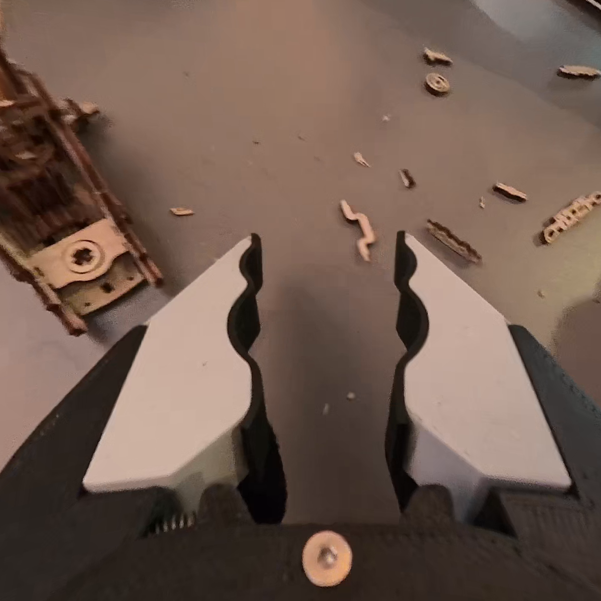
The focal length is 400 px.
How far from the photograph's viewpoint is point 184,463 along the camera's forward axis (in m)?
0.07

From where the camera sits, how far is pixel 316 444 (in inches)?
6.45

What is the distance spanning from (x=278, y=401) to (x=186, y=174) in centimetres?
11.2

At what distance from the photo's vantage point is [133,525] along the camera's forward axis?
6.0cm

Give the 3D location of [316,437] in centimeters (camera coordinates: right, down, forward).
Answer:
(0.8, 5.4, 16.5)

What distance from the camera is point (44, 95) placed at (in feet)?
0.43

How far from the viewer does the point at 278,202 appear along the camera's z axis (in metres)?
0.19

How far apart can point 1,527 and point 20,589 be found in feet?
0.03

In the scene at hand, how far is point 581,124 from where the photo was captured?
0.24 metres

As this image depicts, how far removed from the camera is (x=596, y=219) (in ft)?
0.71

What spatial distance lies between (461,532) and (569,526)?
17 millimetres

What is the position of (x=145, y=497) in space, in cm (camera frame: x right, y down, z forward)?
(-2.2, 2.9, 6.3)

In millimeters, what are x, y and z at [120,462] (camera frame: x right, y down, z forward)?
(-28, 25, 68)

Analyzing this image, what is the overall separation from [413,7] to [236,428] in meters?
0.29

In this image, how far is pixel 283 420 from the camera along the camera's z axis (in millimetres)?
165

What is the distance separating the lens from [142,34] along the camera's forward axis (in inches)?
8.23
